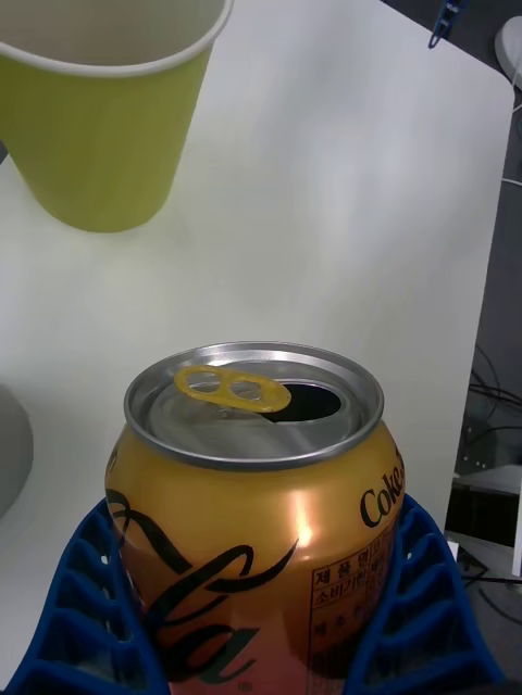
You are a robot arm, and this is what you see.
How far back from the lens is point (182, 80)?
About 0.285 m.

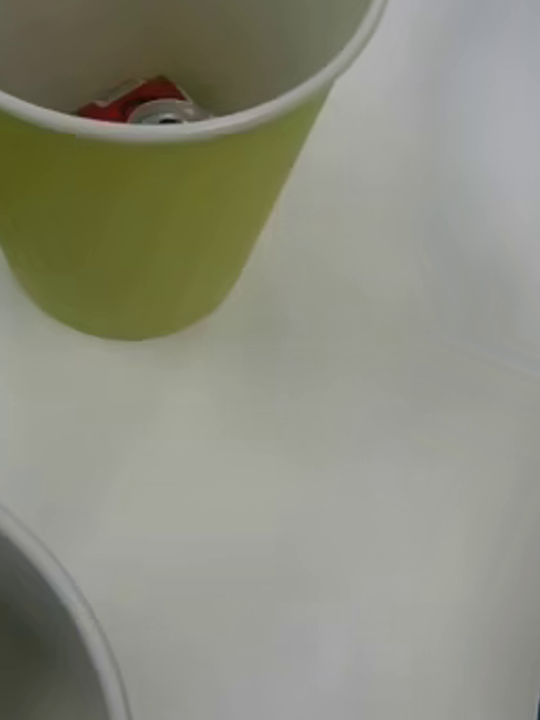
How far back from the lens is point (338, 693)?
About 0.454 m.

